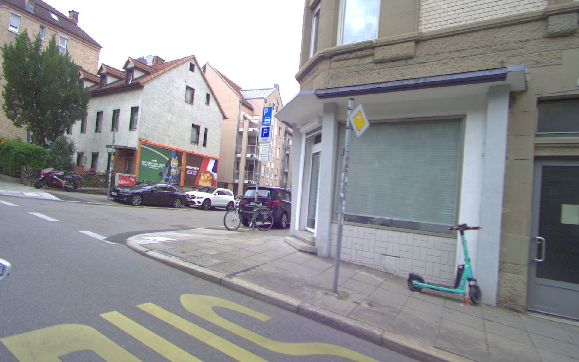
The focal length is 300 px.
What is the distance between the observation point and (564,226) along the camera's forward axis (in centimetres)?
472

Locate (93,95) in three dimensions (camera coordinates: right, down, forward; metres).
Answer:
(-15.47, -7.03, 23.27)

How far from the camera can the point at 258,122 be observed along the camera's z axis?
102 ft

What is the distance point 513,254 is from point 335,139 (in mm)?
3757

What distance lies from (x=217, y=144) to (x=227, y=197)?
6.24 m

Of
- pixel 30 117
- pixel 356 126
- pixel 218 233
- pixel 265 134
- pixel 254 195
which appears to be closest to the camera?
pixel 356 126

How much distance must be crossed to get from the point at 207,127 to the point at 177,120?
3.07 m

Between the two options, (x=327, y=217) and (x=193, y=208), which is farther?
(x=193, y=208)

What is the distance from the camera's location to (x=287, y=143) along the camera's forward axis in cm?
4608

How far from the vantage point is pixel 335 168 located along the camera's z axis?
6664 mm

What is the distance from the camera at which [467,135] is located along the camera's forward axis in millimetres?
5309

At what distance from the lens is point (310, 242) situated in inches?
277

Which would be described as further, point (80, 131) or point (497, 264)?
point (80, 131)

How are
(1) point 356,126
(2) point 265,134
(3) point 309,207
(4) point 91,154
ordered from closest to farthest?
(1) point 356,126 < (3) point 309,207 < (2) point 265,134 < (4) point 91,154

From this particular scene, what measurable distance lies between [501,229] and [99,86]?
89.3 ft

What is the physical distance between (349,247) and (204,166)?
21.1 metres

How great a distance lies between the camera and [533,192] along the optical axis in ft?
15.9

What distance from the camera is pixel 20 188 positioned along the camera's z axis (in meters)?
14.4

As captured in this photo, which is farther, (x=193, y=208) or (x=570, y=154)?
(x=193, y=208)

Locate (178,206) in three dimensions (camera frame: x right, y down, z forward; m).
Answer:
(-6.94, 1.02, 18.47)

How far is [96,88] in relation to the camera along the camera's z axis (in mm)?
23763

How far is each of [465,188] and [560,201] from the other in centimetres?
135

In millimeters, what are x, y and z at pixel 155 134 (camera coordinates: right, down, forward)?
(-9719, -3734, 21314)
